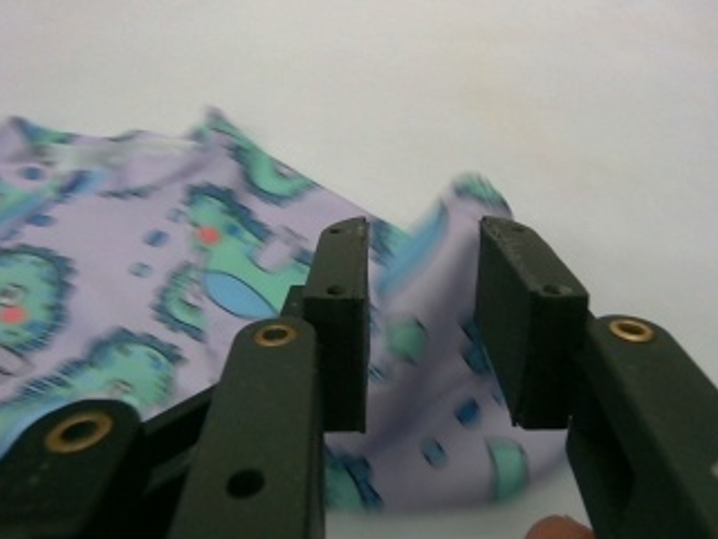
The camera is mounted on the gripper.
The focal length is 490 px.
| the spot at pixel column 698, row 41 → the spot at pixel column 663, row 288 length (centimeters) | 16.7 |
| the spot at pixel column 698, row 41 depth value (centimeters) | 24.5 |
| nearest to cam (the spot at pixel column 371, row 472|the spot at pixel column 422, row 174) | spot at pixel column 371, row 472 |
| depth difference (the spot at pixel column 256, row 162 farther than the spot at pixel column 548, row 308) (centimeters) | 16.4 |
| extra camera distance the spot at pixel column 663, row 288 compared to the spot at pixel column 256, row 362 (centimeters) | 9.5 |
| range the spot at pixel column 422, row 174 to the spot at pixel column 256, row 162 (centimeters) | 8.1 |
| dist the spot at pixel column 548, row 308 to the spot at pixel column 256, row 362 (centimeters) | 4.6 |
